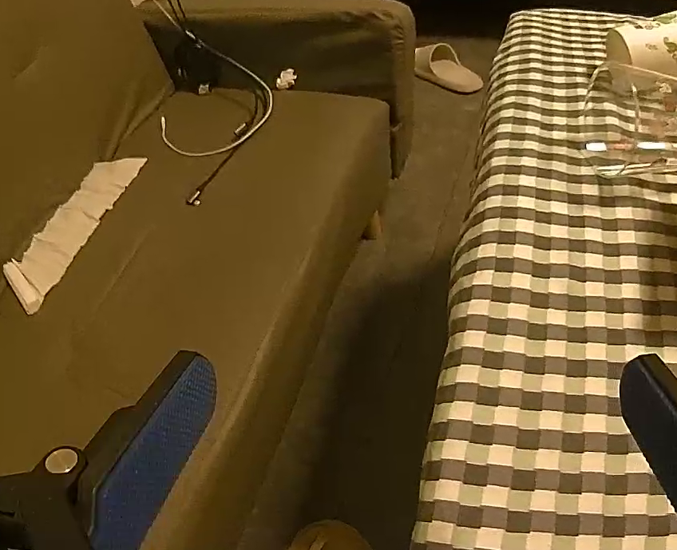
> Find the distance between the point at x=65, y=328 and the camera. (in mm)
573
> Work out how far the white printed paper cup at pixel x=667, y=42 is from the camera's viewpoint. (in mm)
278
> Need the closer of the point at x=573, y=480 and the grey sofa at pixel x=37, y=190 to the camera.
point at x=573, y=480
> Roughly how far is the point at x=65, y=328 from the white printed paper cup at pixel x=667, y=42 in the actual scene, in mm?
718
> The point at x=150, y=70 — depth, in mm?
853
